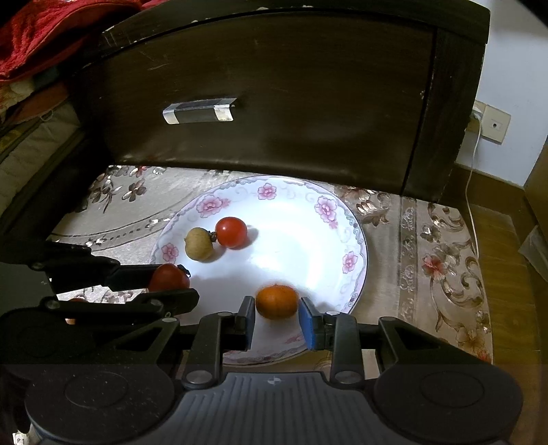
Which image direction, right or left, takes a centred tool away from the beige floral cloth at x=423, y=278? Answer: left
In OpenGL-style texture coordinates with v = 0 at the bottom of the image, which has the greater v, the metal handle or the small red tomato at x=231, y=230? Answer: the metal handle
Would pulling the beige floral cloth at x=423, y=278 to the left bring it closer to the centre of the photo? Answer: yes
